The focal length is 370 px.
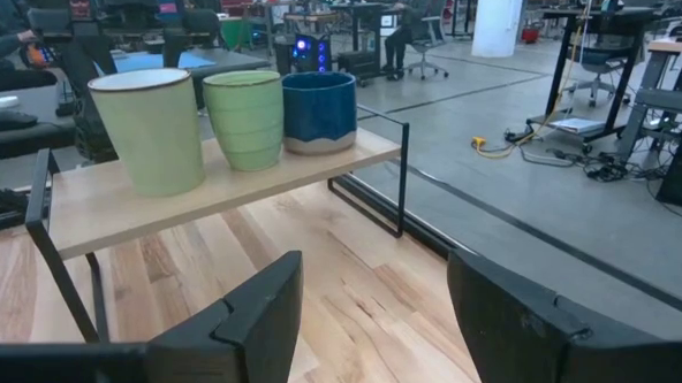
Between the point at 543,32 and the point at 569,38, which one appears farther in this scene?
the point at 543,32

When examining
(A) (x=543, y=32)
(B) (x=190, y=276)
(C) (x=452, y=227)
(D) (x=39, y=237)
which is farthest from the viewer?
(A) (x=543, y=32)

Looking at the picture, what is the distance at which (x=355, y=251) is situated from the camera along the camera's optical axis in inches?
21.51

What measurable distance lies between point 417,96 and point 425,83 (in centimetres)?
55.2

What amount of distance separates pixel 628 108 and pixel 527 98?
987 millimetres

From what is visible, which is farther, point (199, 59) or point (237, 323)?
point (199, 59)

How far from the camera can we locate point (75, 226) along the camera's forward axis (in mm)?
351

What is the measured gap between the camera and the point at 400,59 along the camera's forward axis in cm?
495.2

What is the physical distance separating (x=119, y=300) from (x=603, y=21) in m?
3.32

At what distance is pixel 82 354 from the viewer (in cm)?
3.5

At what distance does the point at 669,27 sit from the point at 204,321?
351.9cm

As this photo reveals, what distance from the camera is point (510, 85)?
4564mm

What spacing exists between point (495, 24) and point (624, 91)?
9.553 feet

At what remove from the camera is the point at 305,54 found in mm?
4688

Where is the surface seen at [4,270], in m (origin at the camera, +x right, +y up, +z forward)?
(-0.479, -0.113, 0.523)

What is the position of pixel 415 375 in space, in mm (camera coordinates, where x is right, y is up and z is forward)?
(74, -183, 368)

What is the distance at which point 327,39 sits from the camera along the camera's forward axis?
4.75 meters

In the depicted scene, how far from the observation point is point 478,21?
5507mm

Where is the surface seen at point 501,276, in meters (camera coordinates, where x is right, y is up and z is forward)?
(0.036, -0.019, 0.084)

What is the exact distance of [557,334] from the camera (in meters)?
0.06

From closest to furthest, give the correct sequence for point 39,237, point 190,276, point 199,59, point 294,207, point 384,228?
point 39,237
point 190,276
point 384,228
point 294,207
point 199,59

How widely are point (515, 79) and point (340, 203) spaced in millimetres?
4894

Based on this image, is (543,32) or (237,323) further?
(543,32)
